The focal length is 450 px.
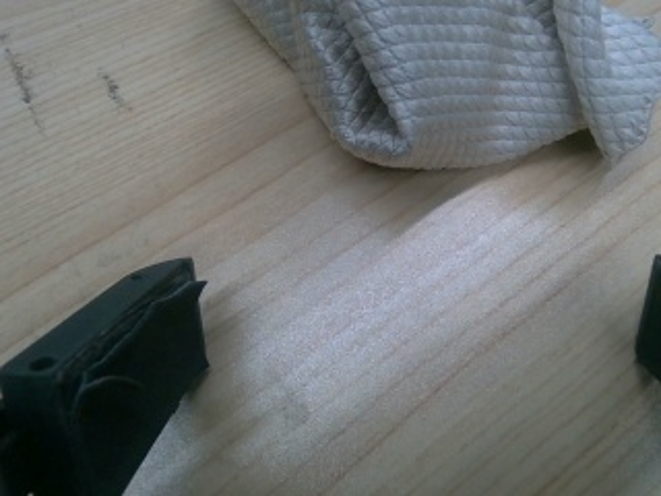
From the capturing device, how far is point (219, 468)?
0.301 feet

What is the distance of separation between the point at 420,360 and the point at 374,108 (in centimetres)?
5.5

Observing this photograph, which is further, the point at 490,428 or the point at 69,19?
the point at 69,19

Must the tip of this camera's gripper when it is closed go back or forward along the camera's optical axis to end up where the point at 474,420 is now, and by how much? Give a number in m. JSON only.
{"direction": "back", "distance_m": 0.022}

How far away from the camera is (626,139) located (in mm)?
93

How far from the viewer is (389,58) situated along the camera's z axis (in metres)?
0.08

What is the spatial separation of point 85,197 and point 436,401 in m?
0.10

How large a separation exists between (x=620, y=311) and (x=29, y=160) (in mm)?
152

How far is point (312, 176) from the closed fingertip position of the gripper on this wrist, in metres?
0.04

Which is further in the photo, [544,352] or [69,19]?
[69,19]

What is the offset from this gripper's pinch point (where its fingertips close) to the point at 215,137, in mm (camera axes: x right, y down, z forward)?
(-50, -37, 10)

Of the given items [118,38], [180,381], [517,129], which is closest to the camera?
[180,381]

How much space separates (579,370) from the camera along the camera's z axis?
0.09 meters

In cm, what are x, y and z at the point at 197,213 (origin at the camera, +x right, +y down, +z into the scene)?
(-3.3, -0.8, 11.4)

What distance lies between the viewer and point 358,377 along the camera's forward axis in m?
0.10

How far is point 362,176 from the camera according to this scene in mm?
114

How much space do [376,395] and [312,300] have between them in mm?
25

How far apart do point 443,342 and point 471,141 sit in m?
0.05

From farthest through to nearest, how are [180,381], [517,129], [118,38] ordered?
[118,38]
[517,129]
[180,381]

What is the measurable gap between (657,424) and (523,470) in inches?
1.17

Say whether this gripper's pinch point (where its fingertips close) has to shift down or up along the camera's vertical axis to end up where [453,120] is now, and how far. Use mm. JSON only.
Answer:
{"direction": "up", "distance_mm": 34}

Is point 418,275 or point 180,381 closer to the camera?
point 180,381

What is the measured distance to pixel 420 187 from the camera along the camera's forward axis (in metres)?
0.11

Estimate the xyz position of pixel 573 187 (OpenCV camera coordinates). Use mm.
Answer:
(61, -15, 107)

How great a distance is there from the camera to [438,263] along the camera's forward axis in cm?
10.3

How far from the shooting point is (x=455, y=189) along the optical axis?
0.361 ft

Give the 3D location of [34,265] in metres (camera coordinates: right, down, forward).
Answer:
(-0.070, 0.004, 0.113)
